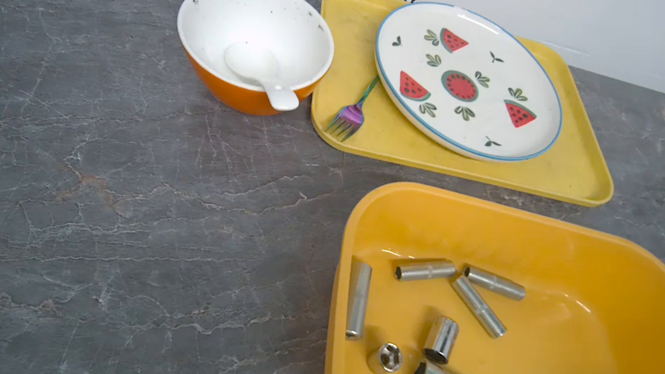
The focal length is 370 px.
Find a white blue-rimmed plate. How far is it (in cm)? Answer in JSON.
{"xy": [467, 82], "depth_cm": 38.6}
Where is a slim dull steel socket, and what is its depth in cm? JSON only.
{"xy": [478, 305], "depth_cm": 26.6}
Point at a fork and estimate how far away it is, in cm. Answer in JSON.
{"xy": [346, 123], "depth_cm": 32.1}
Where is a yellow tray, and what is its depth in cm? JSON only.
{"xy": [605, 344], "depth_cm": 28.3}
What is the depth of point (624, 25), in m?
0.459
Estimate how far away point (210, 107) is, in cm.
30.6
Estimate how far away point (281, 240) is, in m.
0.266
